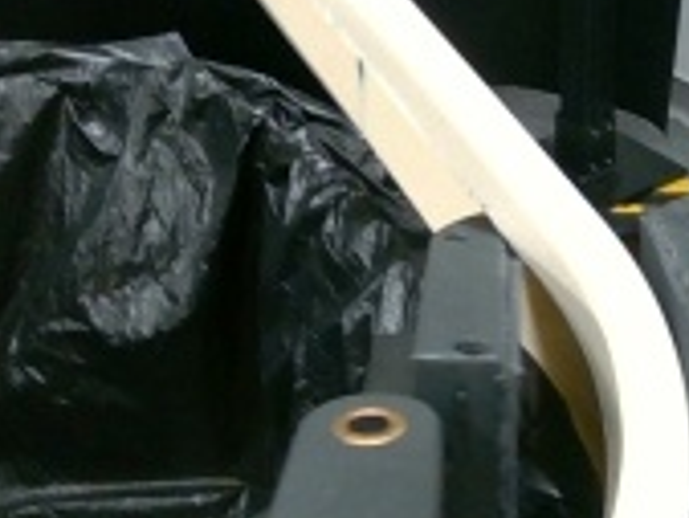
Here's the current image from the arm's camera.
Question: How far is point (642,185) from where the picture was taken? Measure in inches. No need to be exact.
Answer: Estimated at 67 inches.

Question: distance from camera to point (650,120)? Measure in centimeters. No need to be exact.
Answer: Approximately 167 centimeters.

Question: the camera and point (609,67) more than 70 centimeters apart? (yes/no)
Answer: Yes.

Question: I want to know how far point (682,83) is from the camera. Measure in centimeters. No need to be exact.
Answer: That's 190 centimeters.

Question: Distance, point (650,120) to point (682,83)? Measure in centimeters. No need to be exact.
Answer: Looks like 31 centimeters.

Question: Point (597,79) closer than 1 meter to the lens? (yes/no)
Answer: No.

